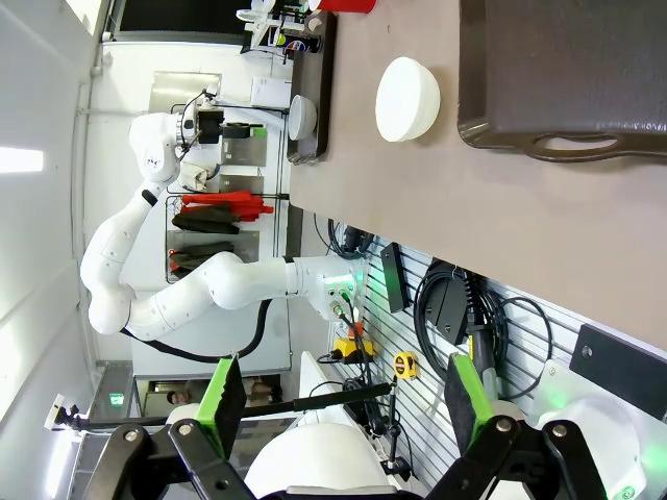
Is the spot at (80,52) more in the foreground than the spot at (102,430)? Answer yes or no.
No.
Estimate the distance between the camera and the spot at (122,381). Measure in millimetres. A rough figure will do. Answer in a sentence.
Its depth is about 4430 mm.
whether the spot at (405,168) is farther from the viewer than the spot at (342,245)
Answer yes or no.
No.
Which sits further from the lens, the spot at (450,208) or the spot at (521,93)? Answer in a sentence.
The spot at (450,208) is deeper.
need distance the spot at (102,430) to the spot at (450,208)
Measure in millimetres. A rough figure will do. Tell me briefly.
About 687 mm apart.
